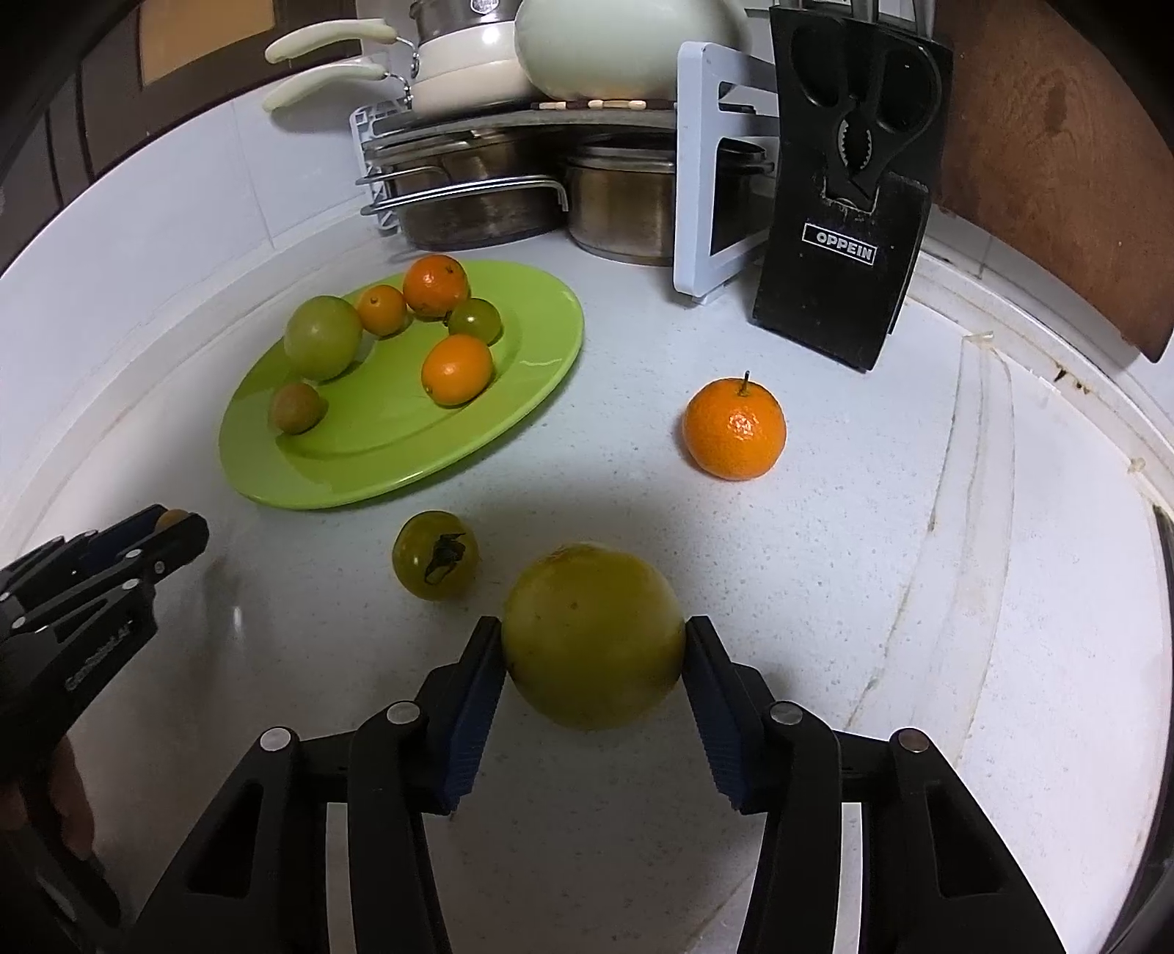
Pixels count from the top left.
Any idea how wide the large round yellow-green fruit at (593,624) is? 4.3 centimetres.
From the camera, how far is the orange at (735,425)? 15.7 centimetres.
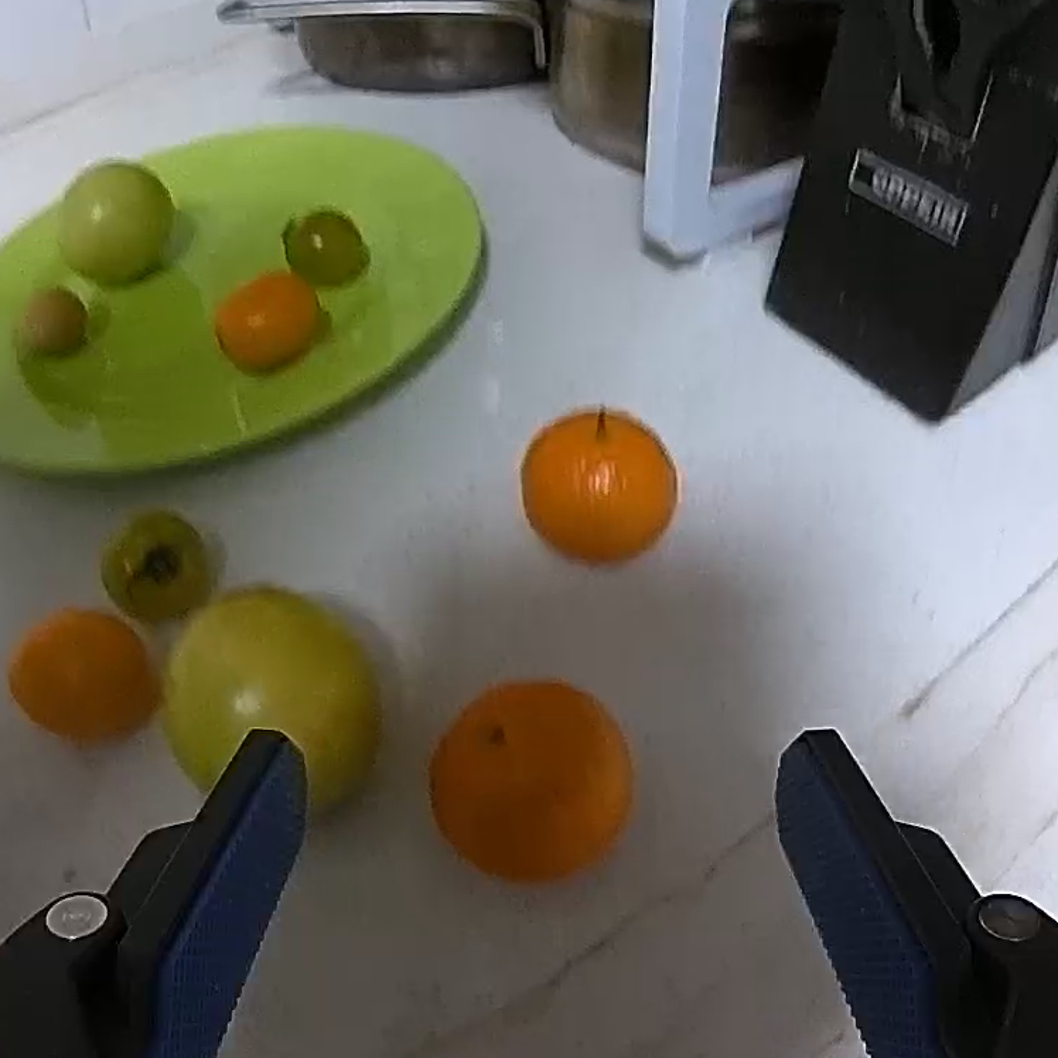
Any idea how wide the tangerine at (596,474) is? 4.0 centimetres.
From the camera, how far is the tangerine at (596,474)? 21.6 centimetres.
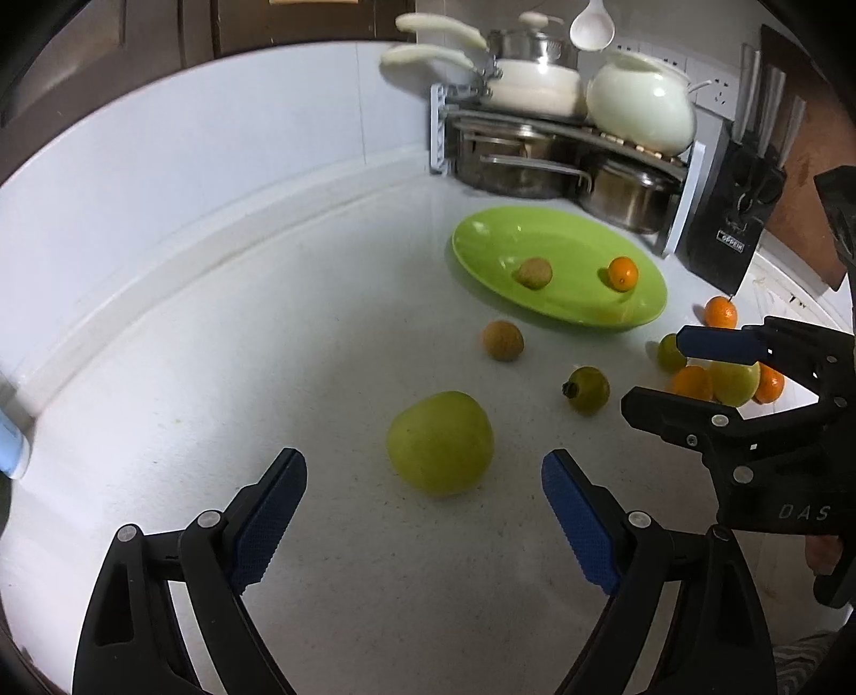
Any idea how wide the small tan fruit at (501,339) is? 2.5 centimetres.
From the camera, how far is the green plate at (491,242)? 31.6 centimetres.
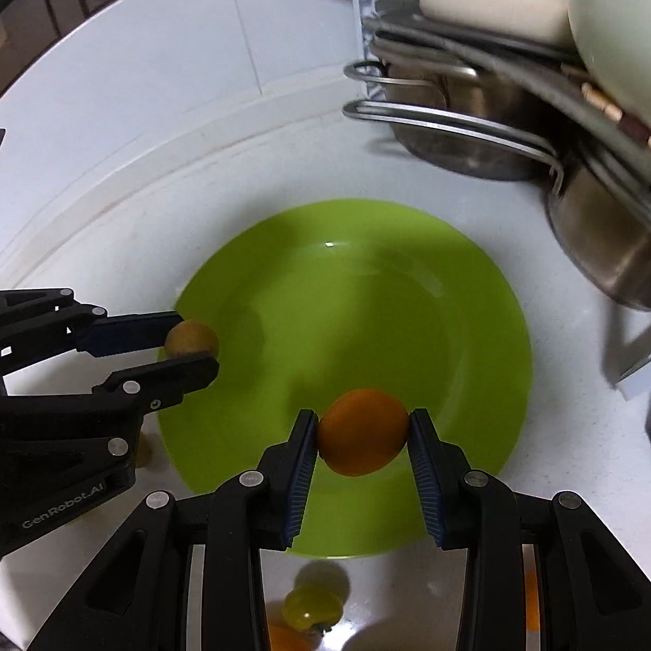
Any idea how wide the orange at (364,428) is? 3.0 centimetres.
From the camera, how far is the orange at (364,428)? 10.6 centimetres.
